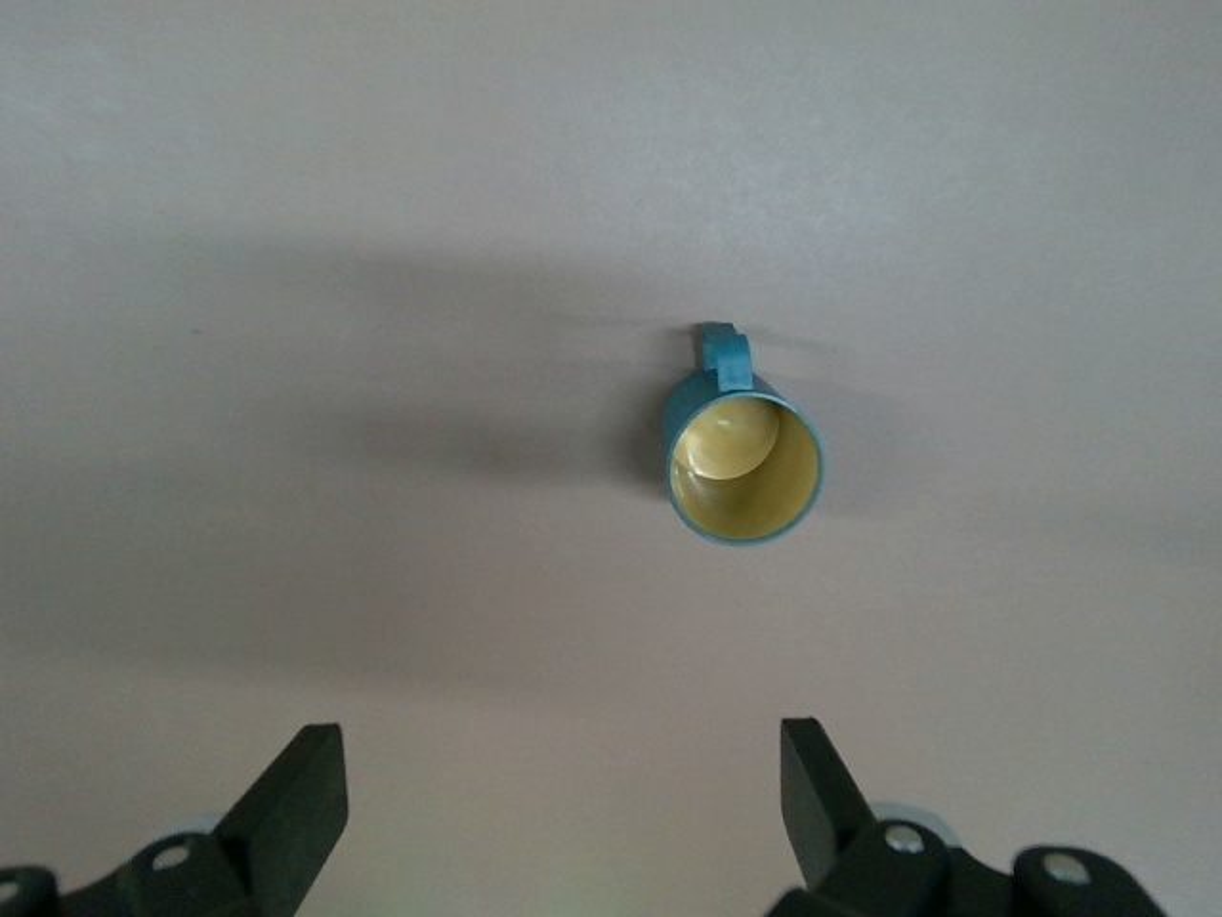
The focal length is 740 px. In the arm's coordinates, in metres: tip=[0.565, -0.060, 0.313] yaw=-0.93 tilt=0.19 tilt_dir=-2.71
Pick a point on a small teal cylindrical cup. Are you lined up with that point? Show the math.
Small teal cylindrical cup: pixel (745, 457)
Where the gripper would land: (612, 406)
Offset right in the picture ≈ 0.084 m
Offset up in the picture ≈ -0.031 m
Picture right, in the arm's axes = (cos(yaw), sin(yaw)) = (cos(-0.93), sin(-0.93)) = (0.598, -0.802)
Picture up, in the arm's axes = (-sin(yaw), cos(yaw)) = (0.802, 0.598)
Move = offset right × picture right + offset up × picture up = 0.084 × (0.598, -0.802) + (-0.031) × (0.802, 0.598) = (0.025, -0.086) m
New position = tip + move = (0.565, -0.060) + (0.025, -0.086) = (0.590, -0.146) m
Length of the move = √(0.025² + (-0.086)²) = 0.090 m
Lined up (within 0.02 m)? 0.090 ≥ 0.02, so no
